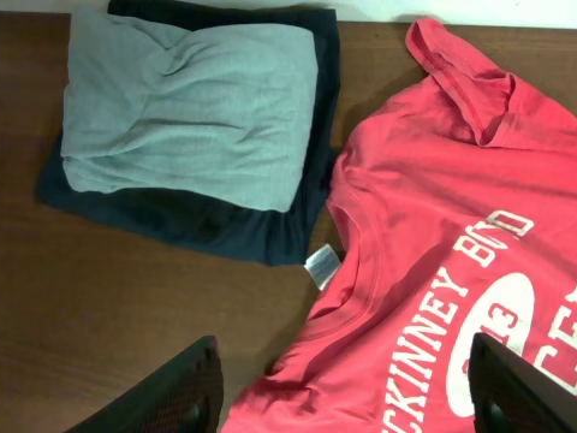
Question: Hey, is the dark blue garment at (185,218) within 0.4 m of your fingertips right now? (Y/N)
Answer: Y

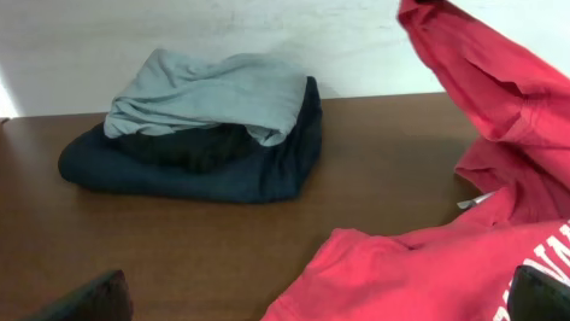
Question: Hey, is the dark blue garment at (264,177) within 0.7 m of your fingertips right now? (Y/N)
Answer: Y

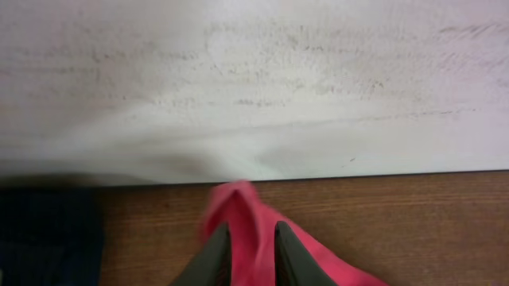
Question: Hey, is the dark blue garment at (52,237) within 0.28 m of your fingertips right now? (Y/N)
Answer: Y

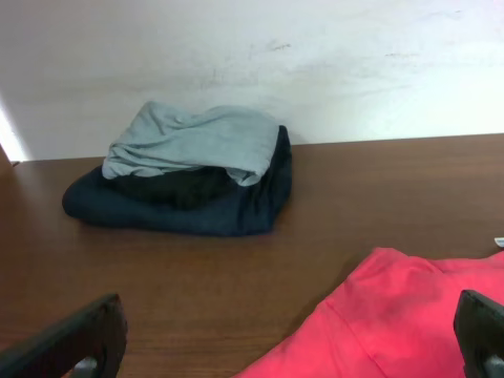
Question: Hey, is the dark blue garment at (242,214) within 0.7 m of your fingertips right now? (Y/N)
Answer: Y

